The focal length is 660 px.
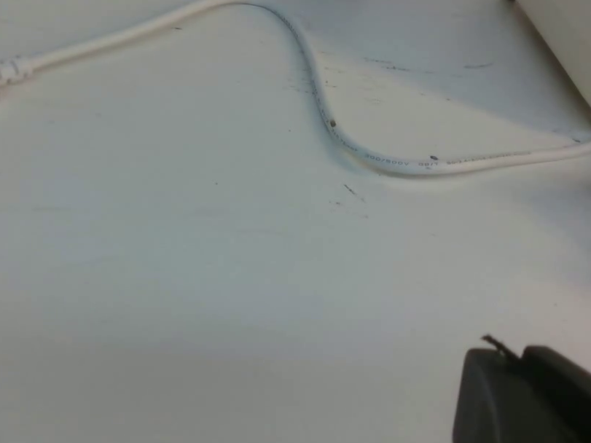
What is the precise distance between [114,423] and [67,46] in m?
0.22

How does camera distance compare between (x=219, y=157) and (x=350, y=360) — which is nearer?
(x=350, y=360)

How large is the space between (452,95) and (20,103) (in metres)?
0.25

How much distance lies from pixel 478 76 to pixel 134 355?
307 millimetres

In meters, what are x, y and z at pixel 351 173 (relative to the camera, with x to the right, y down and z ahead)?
(0.028, -0.024, 0.333)

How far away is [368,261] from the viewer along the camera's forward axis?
0.957ft

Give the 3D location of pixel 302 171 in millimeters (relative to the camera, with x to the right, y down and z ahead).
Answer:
(4, -25, 326)

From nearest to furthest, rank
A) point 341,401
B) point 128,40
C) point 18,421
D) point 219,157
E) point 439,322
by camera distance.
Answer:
point 18,421
point 341,401
point 439,322
point 219,157
point 128,40

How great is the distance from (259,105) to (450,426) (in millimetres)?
194

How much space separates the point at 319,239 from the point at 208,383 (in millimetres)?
92

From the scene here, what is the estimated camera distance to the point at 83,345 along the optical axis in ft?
0.75

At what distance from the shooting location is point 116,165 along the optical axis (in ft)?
0.97

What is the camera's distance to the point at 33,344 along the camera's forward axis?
0.22 m

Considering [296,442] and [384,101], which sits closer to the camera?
[296,442]

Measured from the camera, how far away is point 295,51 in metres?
0.41

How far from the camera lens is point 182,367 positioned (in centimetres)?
23.2

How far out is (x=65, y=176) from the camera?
28.4cm

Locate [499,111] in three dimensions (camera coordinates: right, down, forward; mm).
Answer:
(124, -67, 412)

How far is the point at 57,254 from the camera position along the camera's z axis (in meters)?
0.25

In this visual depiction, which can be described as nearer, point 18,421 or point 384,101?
point 18,421

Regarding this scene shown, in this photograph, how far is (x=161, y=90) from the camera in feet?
1.13

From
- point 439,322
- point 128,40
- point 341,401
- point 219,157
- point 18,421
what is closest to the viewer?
point 18,421

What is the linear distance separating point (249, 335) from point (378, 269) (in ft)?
0.23
